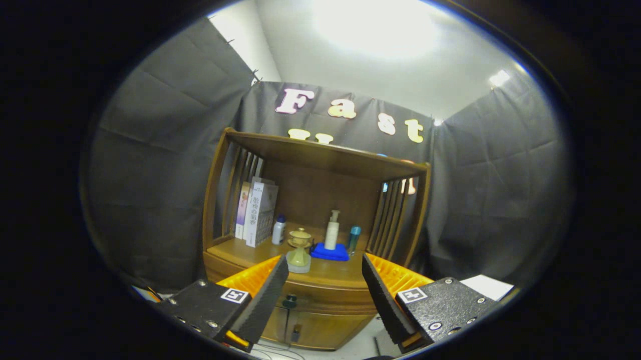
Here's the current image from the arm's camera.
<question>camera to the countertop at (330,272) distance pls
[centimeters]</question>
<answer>41.4 centimetres</answer>
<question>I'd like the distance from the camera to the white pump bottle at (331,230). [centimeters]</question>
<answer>60.3 centimetres</answer>
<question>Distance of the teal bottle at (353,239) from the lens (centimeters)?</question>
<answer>59.2 centimetres</answer>
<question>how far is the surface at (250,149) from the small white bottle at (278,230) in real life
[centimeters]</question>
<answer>34.1 centimetres</answer>
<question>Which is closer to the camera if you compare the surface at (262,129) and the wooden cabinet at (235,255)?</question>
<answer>the wooden cabinet at (235,255)</answer>
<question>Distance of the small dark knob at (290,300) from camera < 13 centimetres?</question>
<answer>no</answer>
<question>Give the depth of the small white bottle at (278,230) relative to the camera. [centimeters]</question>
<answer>54.9 centimetres</answer>
